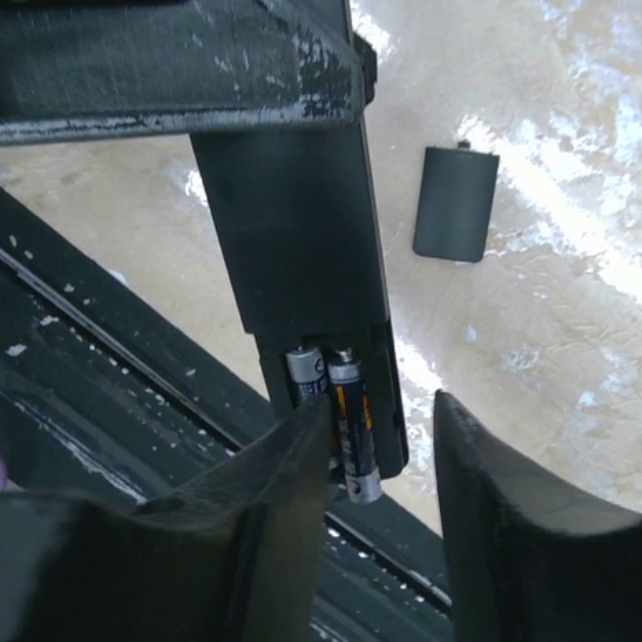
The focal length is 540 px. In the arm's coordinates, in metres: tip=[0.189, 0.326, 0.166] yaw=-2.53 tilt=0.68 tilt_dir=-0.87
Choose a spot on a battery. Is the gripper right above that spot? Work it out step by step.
Battery: pixel (347, 377)
Spot straight below the gripper: (378, 403)
Error right in the picture ≈ -0.008 m
Error up in the picture ≈ 0.008 m
Picture right, in the arm's axes = (cos(yaw), sin(yaw)) = (cos(-2.53), sin(-2.53)) = (-0.819, -0.574)
Picture up, in the arm's axes = (-sin(yaw), cos(yaw)) = (0.574, -0.819)
Move = error right × picture right + error up × picture up = -0.008 × (-0.819, -0.574) + 0.008 × (0.574, -0.819) = (0.011, -0.002) m
New position = tip + move = (0.189, 0.326) + (0.011, -0.002) = (0.200, 0.324) m
Distance to move = √(0.011² + (-0.002)²) = 0.011 m
Lined up (within 0.02 m)? 0.011 < 0.02, so yes
